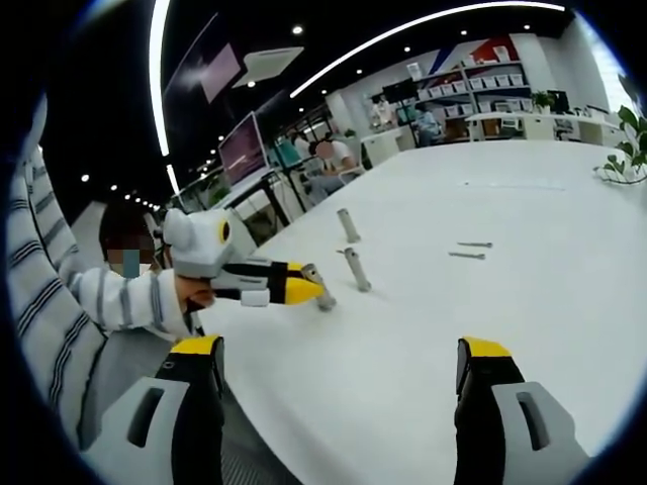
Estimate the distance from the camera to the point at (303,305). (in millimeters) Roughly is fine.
302
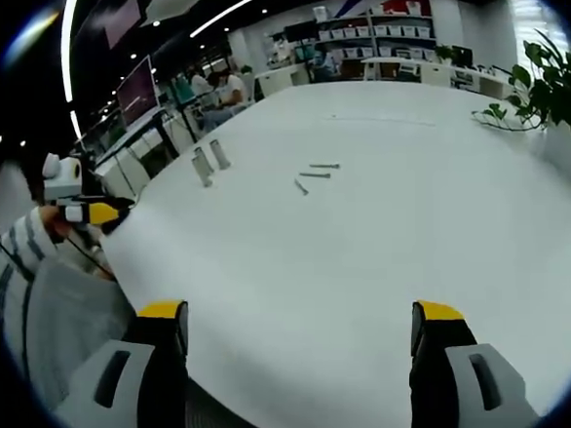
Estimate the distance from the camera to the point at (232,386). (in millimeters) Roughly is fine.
130
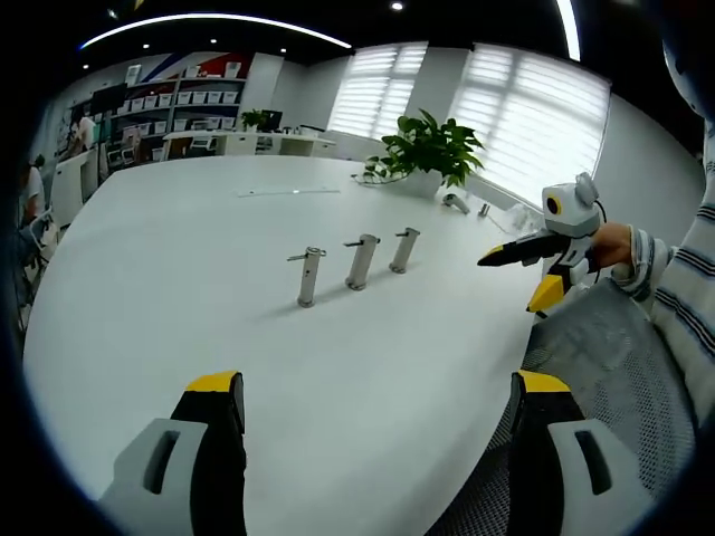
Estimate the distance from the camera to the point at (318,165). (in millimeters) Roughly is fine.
938
